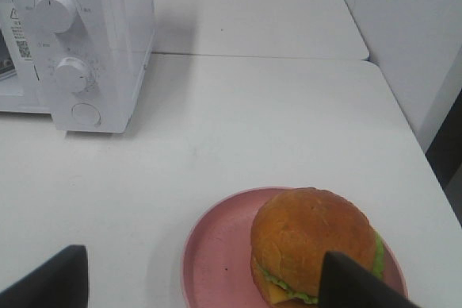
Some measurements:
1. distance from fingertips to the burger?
~20.4cm
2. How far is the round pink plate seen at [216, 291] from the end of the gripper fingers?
~27.1cm
